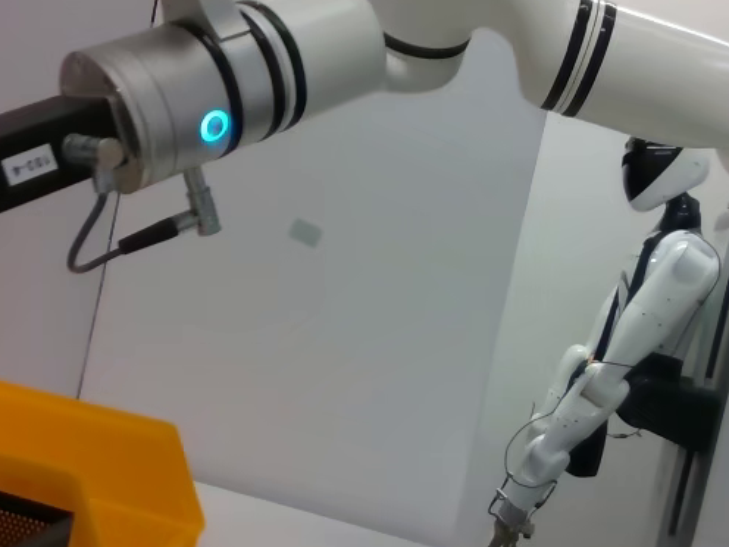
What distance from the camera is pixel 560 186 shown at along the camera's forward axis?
259.7 cm

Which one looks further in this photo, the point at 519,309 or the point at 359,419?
the point at 519,309

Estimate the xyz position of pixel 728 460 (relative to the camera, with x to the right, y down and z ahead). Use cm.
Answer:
(88.6, 45.8, 219.6)

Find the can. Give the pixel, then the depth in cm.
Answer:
[49,449], 61.1 cm

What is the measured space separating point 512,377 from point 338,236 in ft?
5.92

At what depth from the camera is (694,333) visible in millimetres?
2341

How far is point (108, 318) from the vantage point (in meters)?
0.95

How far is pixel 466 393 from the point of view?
2.907 feet

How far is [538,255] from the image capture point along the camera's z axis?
8.574 ft

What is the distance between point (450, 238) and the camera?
88.8 cm

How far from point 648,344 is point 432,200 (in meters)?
1.49

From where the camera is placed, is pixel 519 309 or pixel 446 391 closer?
pixel 446 391

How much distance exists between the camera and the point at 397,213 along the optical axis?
89.8 centimetres

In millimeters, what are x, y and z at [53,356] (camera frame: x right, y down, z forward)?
(-308, 83, 890)

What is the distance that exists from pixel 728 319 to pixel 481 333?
1.59 m

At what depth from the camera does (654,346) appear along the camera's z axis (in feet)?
7.28

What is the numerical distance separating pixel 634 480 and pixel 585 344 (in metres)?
0.51

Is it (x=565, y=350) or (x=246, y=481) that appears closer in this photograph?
(x=246, y=481)
